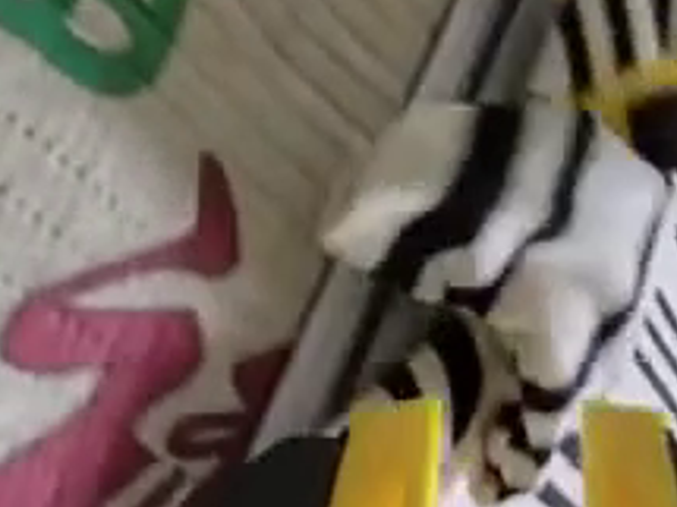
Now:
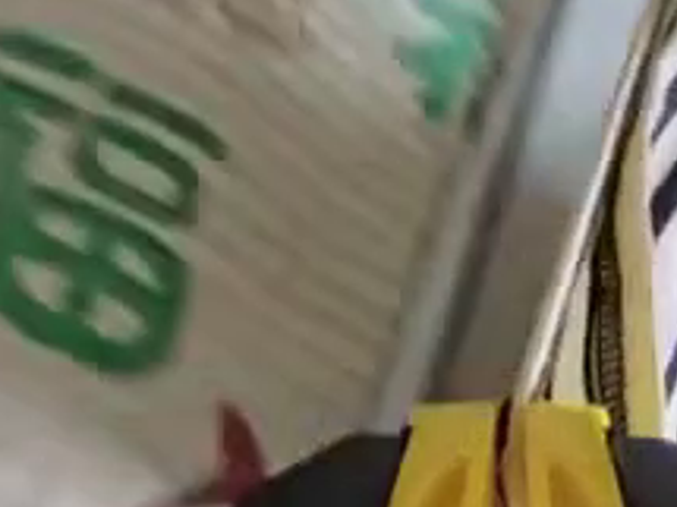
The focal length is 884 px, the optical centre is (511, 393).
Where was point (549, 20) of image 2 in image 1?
out of view
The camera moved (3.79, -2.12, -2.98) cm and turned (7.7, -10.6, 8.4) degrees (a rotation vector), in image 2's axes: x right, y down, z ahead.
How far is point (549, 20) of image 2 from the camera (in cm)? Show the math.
In image 1: out of view, so can't triangulate
Depth: about 35.8 cm
